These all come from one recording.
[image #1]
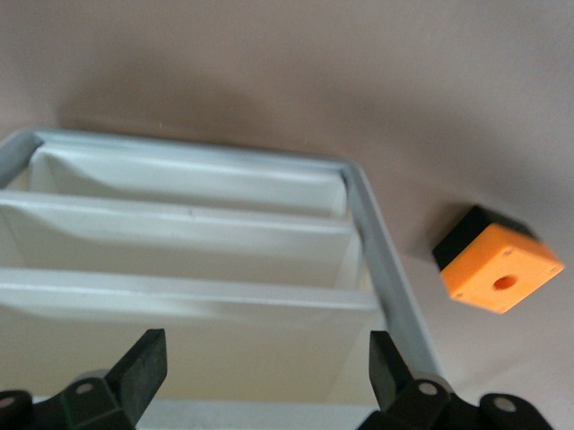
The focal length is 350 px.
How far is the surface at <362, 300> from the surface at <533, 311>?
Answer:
Approximately 15.4 inches.
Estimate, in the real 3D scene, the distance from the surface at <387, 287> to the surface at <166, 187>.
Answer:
Best guess: 8.1 inches.
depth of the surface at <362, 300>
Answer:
Close to 8.2 inches.
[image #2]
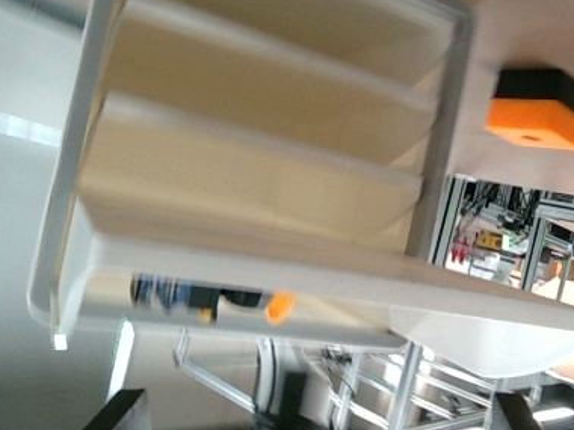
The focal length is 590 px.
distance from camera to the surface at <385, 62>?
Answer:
Around 19.1 inches.
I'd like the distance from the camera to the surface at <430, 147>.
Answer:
About 19.1 inches.
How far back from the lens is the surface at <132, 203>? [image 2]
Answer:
Around 15.6 inches.
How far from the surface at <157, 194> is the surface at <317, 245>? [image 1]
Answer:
Somewhere around 6.1 inches.
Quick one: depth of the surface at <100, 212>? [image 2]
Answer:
Close to 12.0 inches.
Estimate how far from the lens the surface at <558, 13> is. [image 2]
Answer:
Depth: 16.9 inches.
